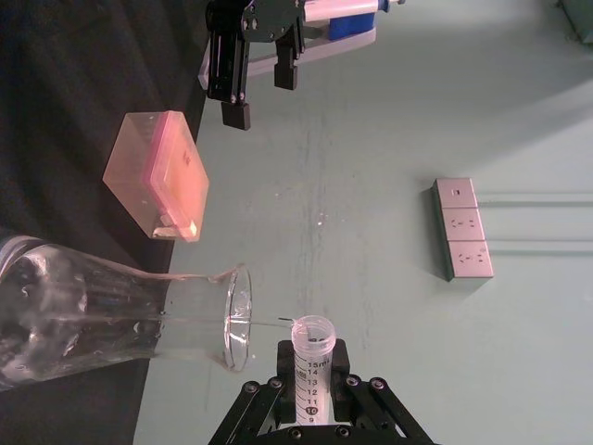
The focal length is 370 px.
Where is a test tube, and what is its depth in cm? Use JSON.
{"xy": [312, 356], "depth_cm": 14.1}
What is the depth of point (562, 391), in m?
0.69
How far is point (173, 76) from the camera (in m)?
0.45
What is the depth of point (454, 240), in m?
0.81
